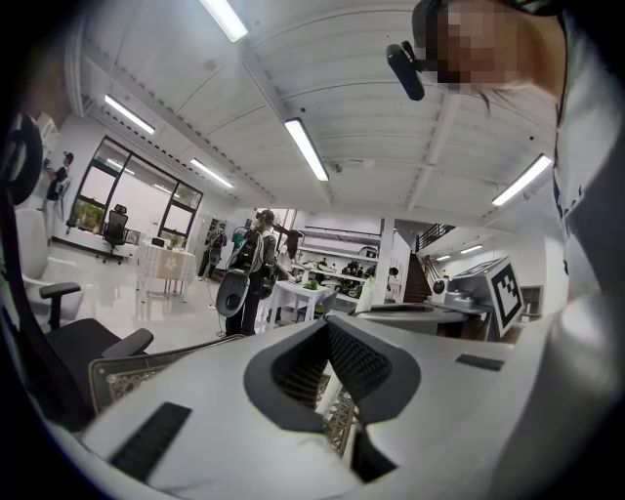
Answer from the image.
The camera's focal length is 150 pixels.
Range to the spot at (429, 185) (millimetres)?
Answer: 2179 millimetres
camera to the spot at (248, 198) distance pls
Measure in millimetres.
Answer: 4293 millimetres
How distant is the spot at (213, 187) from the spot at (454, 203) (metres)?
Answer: 6.212 metres
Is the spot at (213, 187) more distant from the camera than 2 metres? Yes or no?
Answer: yes
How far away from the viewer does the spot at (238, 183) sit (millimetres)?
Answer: 3394 millimetres
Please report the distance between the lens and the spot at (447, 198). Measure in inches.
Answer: 92.2 inches
